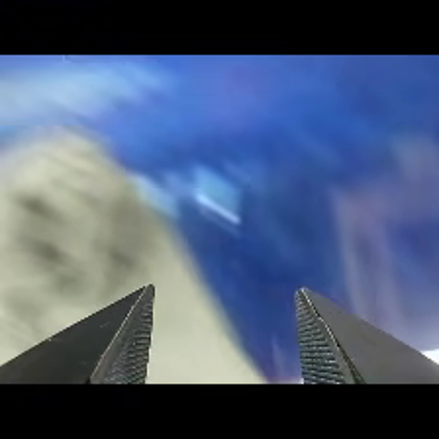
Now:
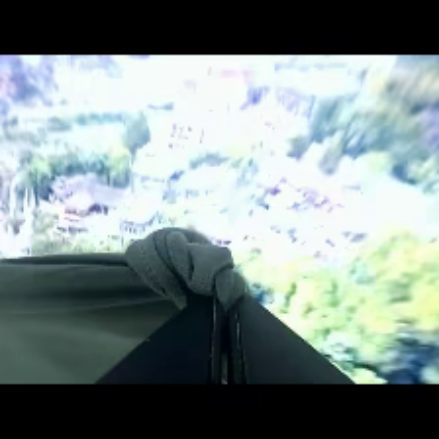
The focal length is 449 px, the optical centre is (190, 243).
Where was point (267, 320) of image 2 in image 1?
on the gripper
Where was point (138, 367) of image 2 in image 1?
on the gripper
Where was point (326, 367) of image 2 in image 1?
on the gripper
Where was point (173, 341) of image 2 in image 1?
on the gripper
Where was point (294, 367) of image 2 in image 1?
on the gripper
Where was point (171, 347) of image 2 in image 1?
on the gripper
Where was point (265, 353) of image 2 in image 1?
on the gripper
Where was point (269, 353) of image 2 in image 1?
on the gripper
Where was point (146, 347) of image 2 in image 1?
on the gripper
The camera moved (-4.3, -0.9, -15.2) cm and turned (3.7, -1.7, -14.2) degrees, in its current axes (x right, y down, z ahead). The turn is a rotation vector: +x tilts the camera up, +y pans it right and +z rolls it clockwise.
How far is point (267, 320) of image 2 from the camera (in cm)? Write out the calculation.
In image 1: it moves with the camera, so can't triangulate
Depth by eye ~ 14.0 cm
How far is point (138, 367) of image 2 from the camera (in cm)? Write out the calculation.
In image 1: it moves with the camera, so can't triangulate
Depth by eye ~ 10.9 cm
